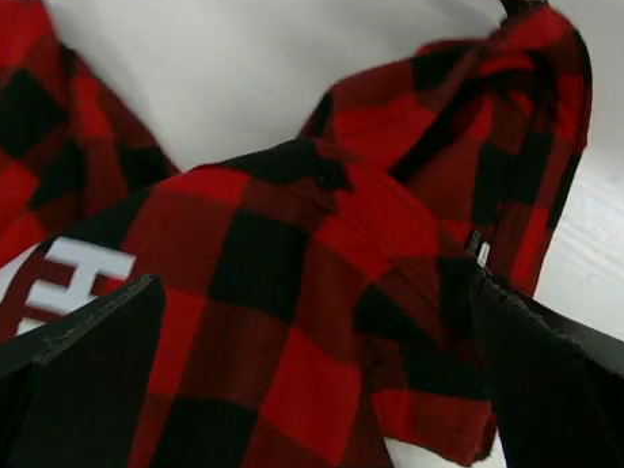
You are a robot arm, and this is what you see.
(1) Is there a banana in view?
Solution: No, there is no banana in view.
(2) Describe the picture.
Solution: A crumpled checked garment lies on a pale surface, with dark gripper fingers at the lower corners.
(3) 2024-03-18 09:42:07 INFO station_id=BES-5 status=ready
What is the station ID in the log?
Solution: BES-5
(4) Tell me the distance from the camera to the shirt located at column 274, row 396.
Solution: 210 mm
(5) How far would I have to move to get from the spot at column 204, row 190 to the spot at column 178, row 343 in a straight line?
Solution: 62 mm
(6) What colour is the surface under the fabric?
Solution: White or light grey
